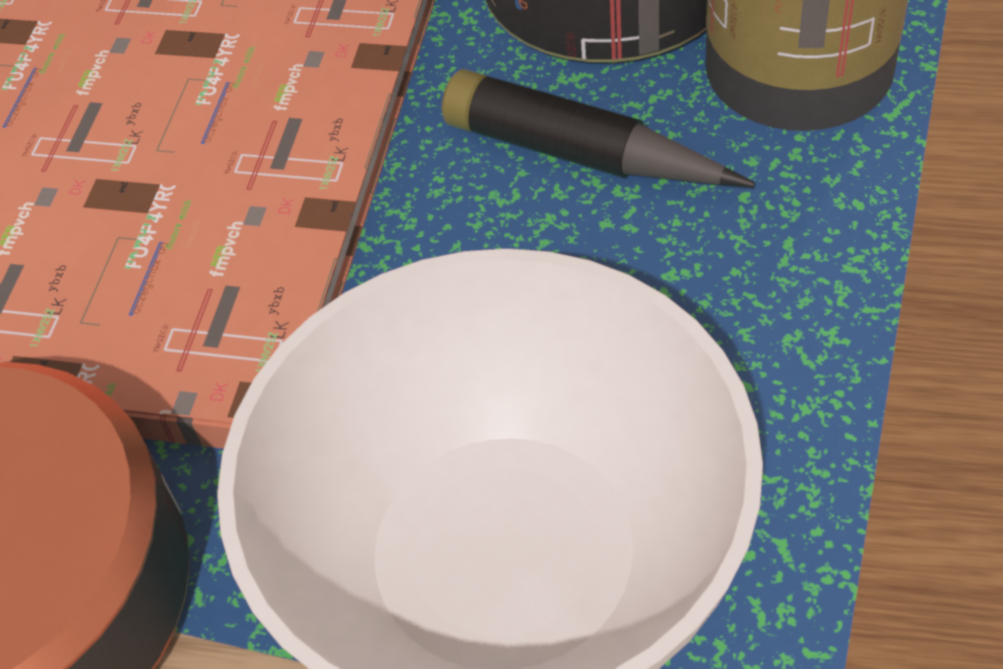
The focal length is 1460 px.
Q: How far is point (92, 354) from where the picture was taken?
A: Around 34.7 centimeters.
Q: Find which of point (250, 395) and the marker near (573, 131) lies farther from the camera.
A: The marker near (573, 131).
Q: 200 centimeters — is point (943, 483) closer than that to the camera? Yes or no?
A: yes
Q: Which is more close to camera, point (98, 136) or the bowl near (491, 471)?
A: The bowl near (491, 471) is closest.
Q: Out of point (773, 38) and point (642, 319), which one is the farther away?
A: Looks like point (773, 38).
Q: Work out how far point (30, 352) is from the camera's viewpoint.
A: Its depth is about 34.9 centimeters.
